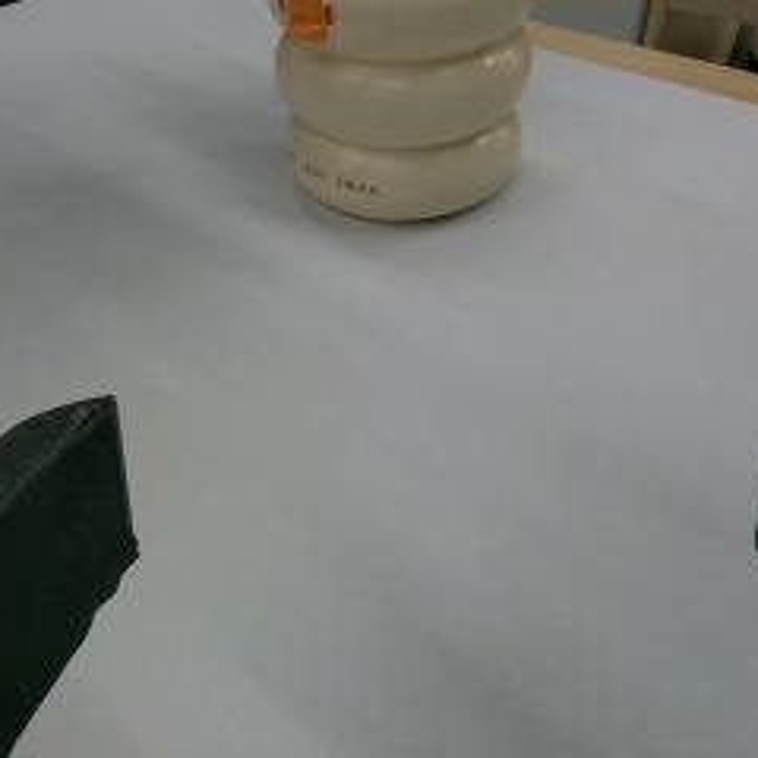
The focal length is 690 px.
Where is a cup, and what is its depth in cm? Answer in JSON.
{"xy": [409, 108], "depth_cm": 24.8}
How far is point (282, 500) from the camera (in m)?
0.19
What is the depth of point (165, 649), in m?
0.17
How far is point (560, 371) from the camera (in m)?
0.23
